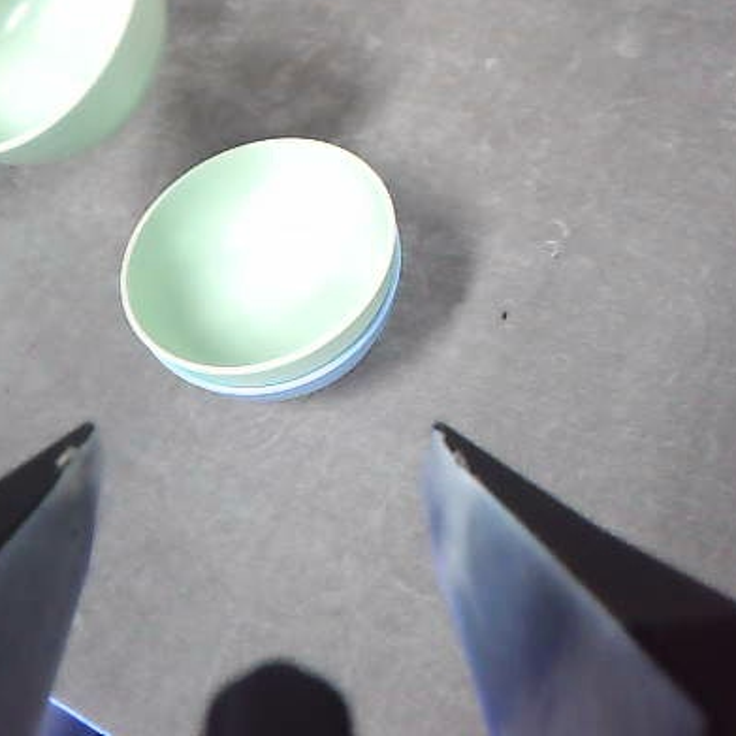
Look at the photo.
Specify the displacement of the fingertips to the lifted bowl at (32, 21), resolved along the gripper's left-right, up-down and forward-back axes.
Should be 12.6 centimeters to the left, 3.6 centimeters up and 37.9 centimeters forward.
